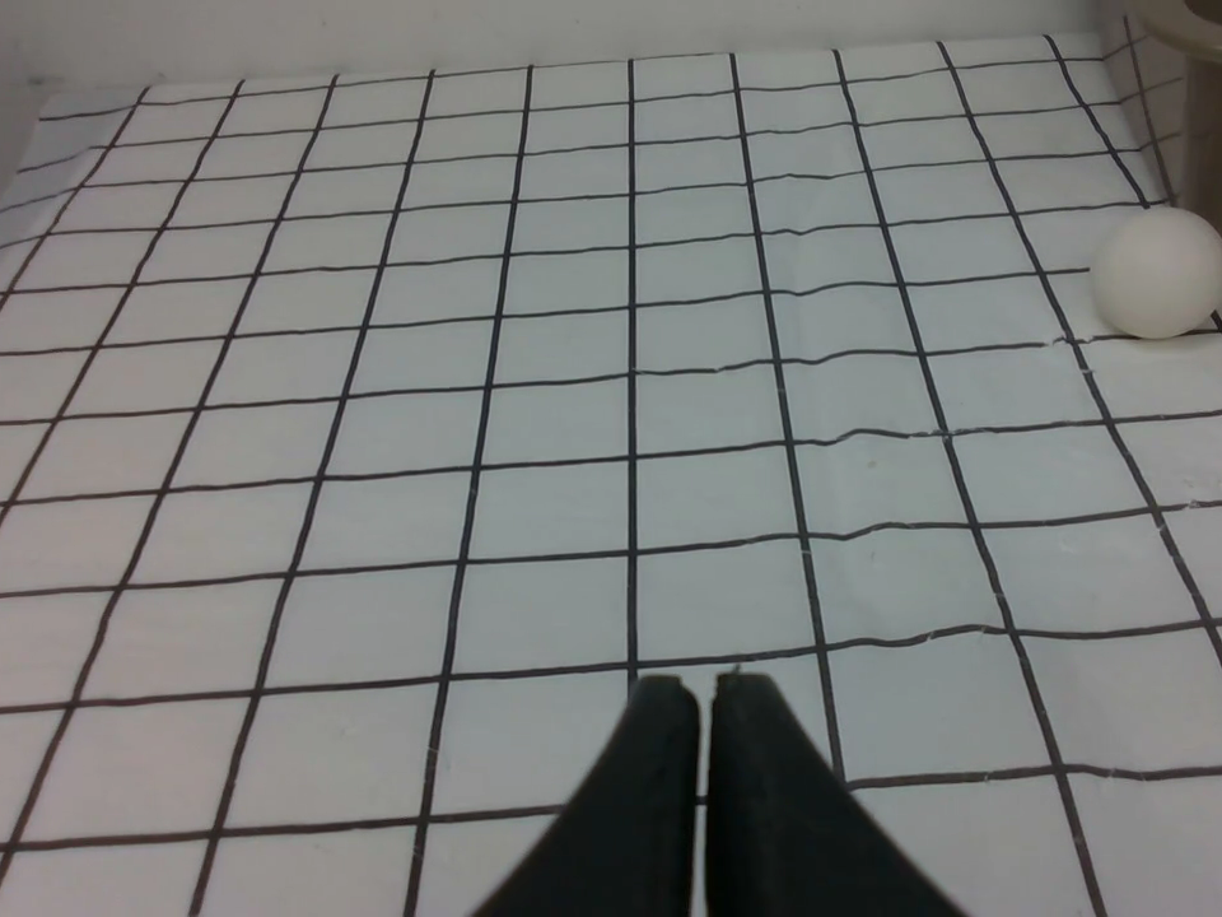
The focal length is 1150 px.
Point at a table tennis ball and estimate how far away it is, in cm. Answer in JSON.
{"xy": [1162, 256], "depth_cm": 35.6}
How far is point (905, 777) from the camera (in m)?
0.263
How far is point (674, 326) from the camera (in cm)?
39.7
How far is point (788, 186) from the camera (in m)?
0.460
